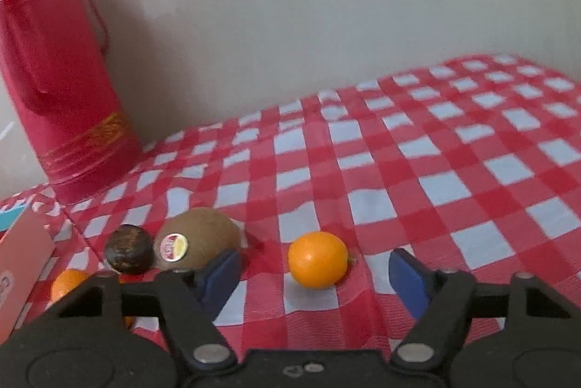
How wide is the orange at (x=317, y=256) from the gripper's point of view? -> 1.2 inches.
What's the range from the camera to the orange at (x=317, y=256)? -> 6.9 inches.
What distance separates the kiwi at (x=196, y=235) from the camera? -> 7.6 inches.
